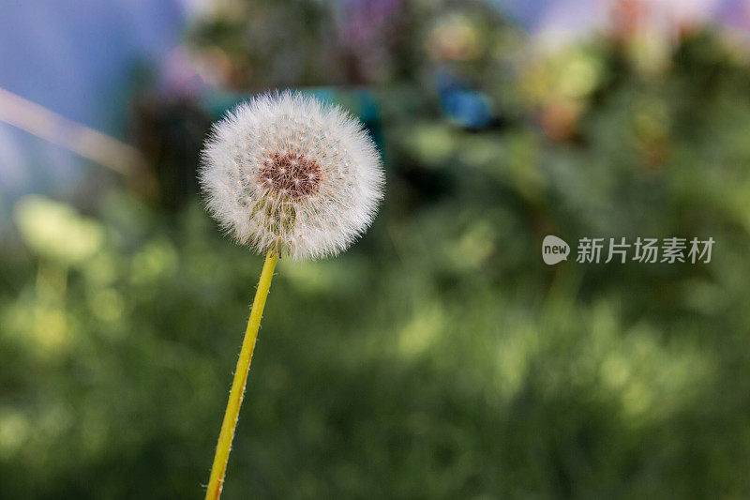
camera to the brown center of dandelion distance pls
Measure in centimeters. -> about 25.7 cm
camera to the white dandelion puff distance pls
Measure in centimeters. -> about 25.7 cm
camera to the dandelion stem distance pls
Measure in centimeters. -> about 22.8 cm
camera to pixel (267, 226) distance pls
Measure in centimeters. -> about 24.5 cm
camera to pixel (362, 195) distance pls
Measure in centimeters. -> about 26.2 cm
